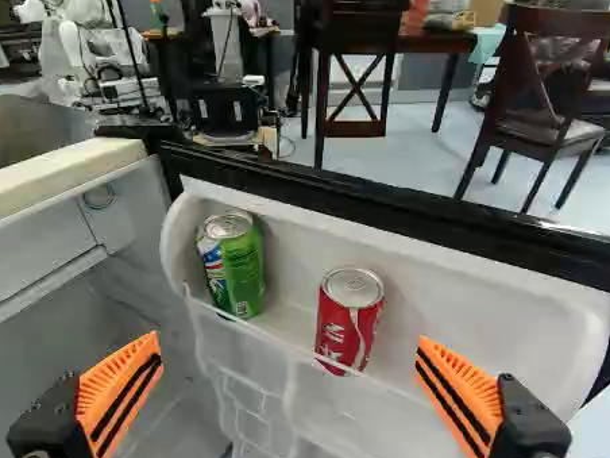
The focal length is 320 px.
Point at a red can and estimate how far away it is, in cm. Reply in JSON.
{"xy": [347, 323], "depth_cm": 27.1}
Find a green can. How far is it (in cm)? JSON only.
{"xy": [235, 270], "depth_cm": 32.3}
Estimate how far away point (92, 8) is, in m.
1.91
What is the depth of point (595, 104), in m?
2.13
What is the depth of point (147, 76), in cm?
213.6
